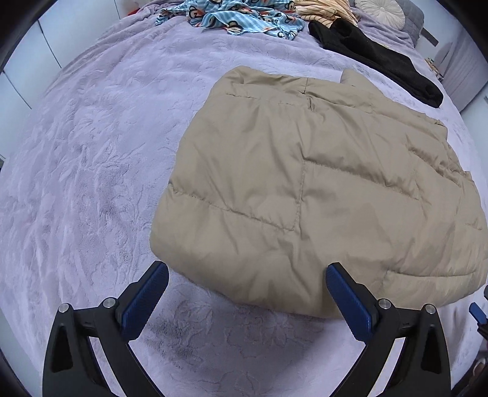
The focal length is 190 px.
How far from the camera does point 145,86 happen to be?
0.23 m

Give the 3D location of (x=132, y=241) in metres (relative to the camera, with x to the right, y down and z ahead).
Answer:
(-0.110, 0.032, 0.160)

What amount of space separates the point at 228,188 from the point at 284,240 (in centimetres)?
5.6

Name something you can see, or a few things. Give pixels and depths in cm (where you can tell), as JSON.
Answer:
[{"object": "beige quilted puffer jacket", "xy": [305, 190], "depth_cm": 13.4}, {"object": "blue monkey-print cloth", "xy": [238, 22]}, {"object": "black garment", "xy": [375, 57]}, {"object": "lavender embossed bedspread", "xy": [91, 171], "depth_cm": 17.8}, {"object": "striped cream garment", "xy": [322, 12]}]

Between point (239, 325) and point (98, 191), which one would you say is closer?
point (239, 325)

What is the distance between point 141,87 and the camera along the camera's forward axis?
228mm

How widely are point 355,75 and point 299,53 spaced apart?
135mm

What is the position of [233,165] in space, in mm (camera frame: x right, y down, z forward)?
(-9, -34, 144)

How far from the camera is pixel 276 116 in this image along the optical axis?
15.3 cm

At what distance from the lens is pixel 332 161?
0.14 m

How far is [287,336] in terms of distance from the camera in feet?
0.45

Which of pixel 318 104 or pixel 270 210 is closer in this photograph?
pixel 270 210

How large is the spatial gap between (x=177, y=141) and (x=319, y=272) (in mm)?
191

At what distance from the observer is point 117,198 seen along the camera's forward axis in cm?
17.1

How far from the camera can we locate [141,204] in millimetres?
171

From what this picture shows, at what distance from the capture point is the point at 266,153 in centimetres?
14.4

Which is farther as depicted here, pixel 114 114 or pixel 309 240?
pixel 114 114

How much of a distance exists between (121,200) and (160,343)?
0.485 feet
